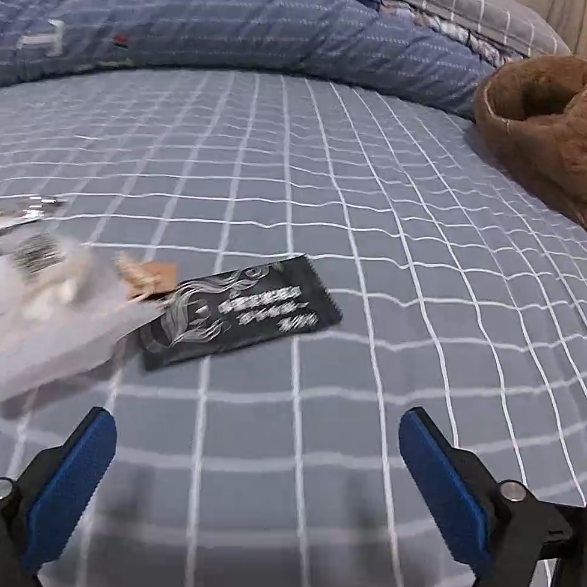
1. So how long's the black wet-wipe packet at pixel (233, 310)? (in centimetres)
I'd say 11.7 cm.
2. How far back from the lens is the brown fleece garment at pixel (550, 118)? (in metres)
Close to 0.372 m.
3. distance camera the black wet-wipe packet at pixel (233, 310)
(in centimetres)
It's 21.9 cm away.
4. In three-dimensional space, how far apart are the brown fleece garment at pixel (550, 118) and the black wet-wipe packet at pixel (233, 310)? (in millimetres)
Somewhere around 563 mm.
